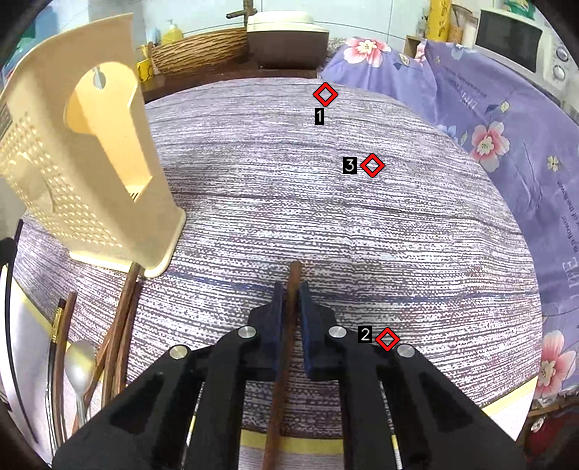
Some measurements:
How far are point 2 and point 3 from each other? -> Just about 162 mm.
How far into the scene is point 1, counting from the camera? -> The camera is 331 mm from point 1.
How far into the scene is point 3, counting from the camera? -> Maybe 204 mm.
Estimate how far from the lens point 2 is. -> About 109 mm.
